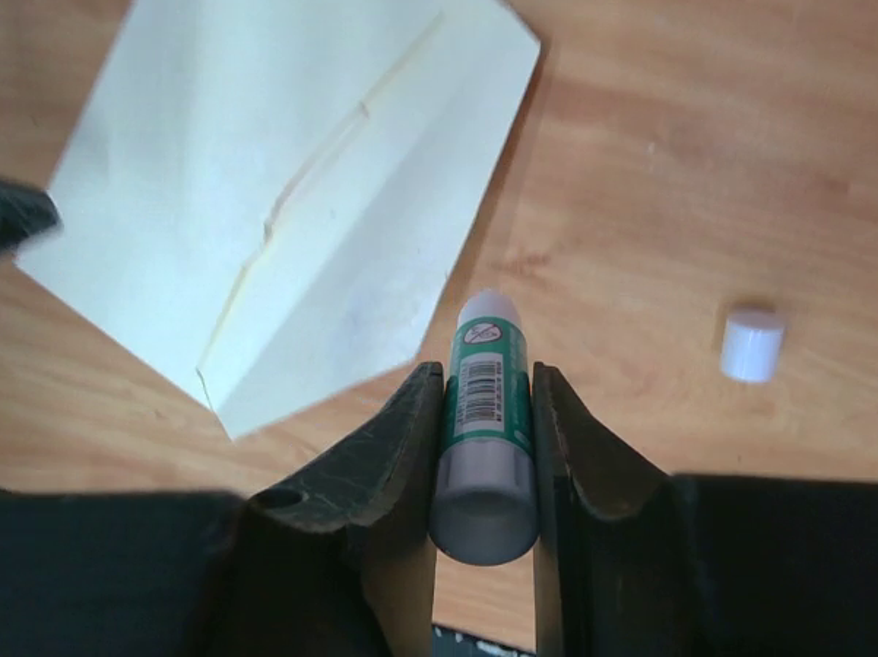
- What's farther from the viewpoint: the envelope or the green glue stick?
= envelope
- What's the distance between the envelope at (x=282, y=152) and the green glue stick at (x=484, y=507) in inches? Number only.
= 7.2
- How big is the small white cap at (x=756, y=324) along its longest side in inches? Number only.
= 1.1
